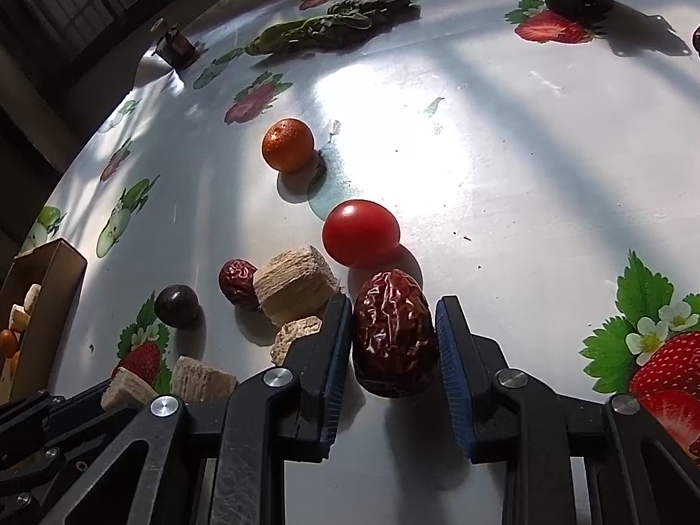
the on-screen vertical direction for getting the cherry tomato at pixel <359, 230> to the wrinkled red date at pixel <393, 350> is down
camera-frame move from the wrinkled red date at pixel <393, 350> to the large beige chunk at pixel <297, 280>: 3.8 centimetres left, 1.3 centimetres up and 4.1 centimetres forward
